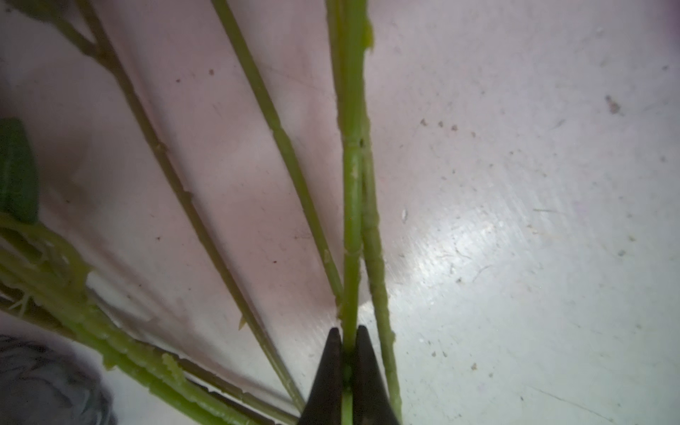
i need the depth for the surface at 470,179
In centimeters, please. About 9.1 cm.
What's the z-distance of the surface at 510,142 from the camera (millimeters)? About 87 mm.
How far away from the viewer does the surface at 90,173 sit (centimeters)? About 9.9 cm.
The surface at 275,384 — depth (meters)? About 0.123 m.
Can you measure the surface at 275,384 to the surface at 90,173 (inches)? About 4.9 in.
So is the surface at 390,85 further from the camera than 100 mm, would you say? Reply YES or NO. NO.
